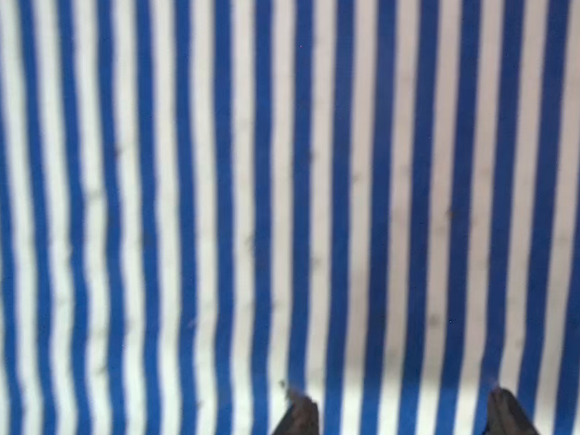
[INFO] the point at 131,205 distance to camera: 0.122 metres.
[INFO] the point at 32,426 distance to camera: 0.147 metres.
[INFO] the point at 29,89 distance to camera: 0.123 metres.
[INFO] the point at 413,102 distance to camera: 0.095 metres.
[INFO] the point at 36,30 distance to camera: 0.119 metres.
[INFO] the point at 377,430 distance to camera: 0.117 metres.
